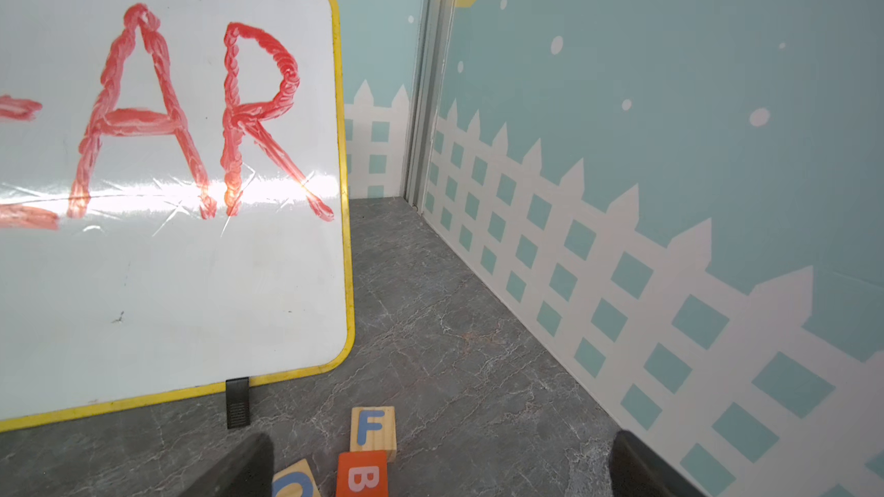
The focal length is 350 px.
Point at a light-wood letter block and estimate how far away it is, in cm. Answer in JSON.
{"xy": [372, 421], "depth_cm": 23.1}
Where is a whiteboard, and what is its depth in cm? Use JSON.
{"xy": [146, 297], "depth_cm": 21.0}
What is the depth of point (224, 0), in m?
0.233
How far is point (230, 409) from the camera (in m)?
0.220
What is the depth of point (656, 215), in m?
0.284
